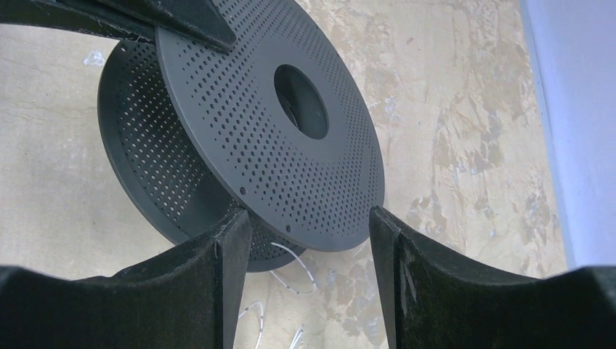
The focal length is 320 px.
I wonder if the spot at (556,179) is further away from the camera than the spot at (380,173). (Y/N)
Y.
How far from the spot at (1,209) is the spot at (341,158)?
272 millimeters.
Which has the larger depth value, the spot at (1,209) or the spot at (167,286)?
The spot at (1,209).
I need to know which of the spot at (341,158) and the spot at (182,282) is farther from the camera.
The spot at (341,158).
